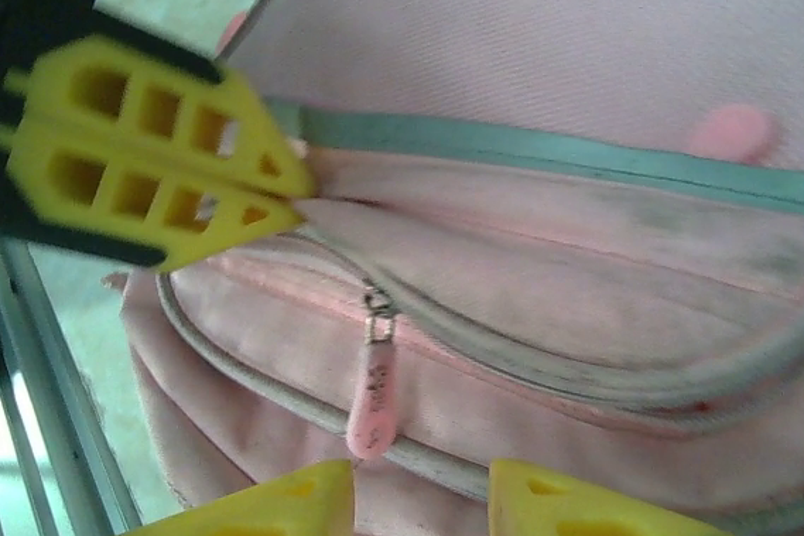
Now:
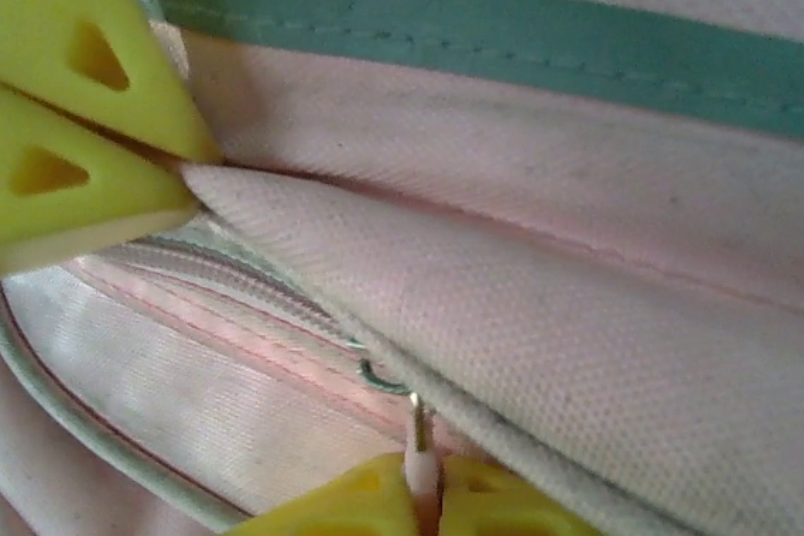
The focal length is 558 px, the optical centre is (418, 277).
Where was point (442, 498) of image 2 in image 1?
on the gripper
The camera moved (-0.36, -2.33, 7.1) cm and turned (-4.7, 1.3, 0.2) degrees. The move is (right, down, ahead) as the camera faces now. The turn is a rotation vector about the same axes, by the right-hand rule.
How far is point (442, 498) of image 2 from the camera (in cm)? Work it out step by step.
Same point in image 1: it moves with the camera, so can't triangulate
Depth by eye ≈ 7.7 cm
